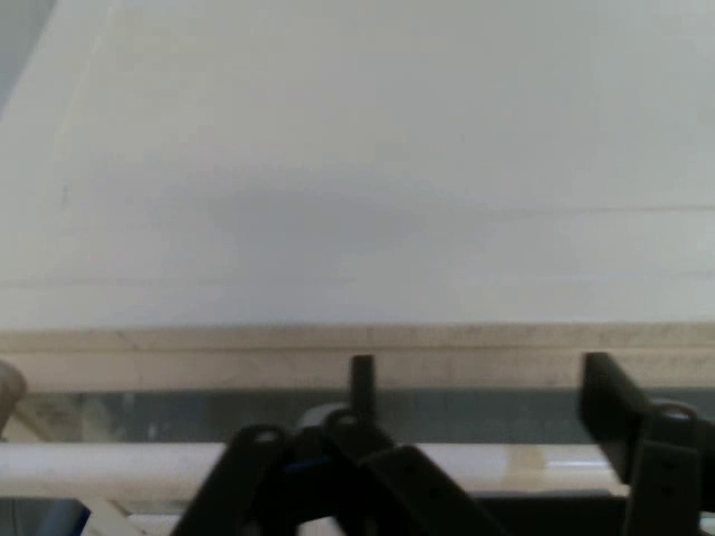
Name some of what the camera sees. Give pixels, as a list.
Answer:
- white handle bar (112, 468)

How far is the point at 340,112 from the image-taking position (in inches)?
12.04

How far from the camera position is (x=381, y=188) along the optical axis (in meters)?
0.27

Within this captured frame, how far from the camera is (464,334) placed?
230mm

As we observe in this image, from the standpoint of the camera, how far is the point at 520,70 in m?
0.31

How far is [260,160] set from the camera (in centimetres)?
29.0

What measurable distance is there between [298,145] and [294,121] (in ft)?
0.06

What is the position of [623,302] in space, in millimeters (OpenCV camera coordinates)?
(89, 12, 228)

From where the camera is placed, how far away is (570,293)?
23.2cm

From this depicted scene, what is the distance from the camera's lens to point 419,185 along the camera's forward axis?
272mm

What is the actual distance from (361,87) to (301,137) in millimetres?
42

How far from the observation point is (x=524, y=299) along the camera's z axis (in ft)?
0.76

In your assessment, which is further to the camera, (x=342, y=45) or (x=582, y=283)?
(x=342, y=45)

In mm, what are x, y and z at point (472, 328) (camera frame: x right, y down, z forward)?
(38, 21, 228)

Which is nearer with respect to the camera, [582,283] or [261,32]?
[582,283]

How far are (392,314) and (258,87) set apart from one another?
0.15 metres

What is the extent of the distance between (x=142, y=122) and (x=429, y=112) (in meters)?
0.13

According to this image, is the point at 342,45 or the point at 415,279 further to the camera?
the point at 342,45
